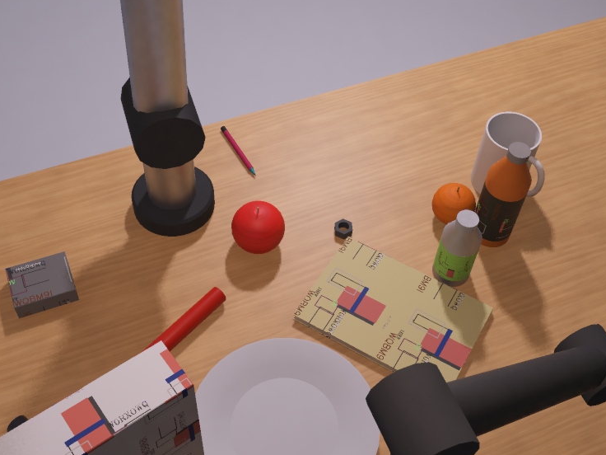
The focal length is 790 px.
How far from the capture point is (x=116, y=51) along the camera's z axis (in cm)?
241.1

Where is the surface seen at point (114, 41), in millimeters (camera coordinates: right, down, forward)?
(-580, -570, 2439)

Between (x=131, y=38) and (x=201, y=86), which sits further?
(x=201, y=86)

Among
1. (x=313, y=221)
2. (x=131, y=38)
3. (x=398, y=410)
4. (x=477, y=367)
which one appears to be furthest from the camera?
(x=313, y=221)

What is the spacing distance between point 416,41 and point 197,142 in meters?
1.601

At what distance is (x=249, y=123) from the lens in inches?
52.49

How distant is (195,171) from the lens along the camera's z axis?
3.992ft

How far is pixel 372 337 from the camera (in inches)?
42.39

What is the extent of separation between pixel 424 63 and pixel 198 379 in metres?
1.646

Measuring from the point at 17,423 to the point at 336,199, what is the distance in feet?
1.833

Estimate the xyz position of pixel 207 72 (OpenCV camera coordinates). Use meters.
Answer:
(-0.284, -0.461, 2.370)

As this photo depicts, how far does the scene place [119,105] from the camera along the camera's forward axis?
2.272 meters

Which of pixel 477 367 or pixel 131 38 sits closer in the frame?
pixel 131 38

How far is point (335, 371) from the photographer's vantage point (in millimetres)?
1041

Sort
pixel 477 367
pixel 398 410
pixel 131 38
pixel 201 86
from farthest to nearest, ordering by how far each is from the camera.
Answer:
pixel 201 86 > pixel 477 367 > pixel 131 38 > pixel 398 410

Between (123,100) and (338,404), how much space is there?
49.2cm

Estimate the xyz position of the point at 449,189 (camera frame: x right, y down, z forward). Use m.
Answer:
(0.220, -0.056, 1.182)

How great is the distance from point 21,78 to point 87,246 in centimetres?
134.4

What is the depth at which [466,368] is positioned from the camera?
3.503 ft

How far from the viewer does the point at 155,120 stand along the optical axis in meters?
1.004

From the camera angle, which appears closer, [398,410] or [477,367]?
[398,410]

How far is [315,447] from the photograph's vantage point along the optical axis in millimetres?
988

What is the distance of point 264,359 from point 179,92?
1.194 ft
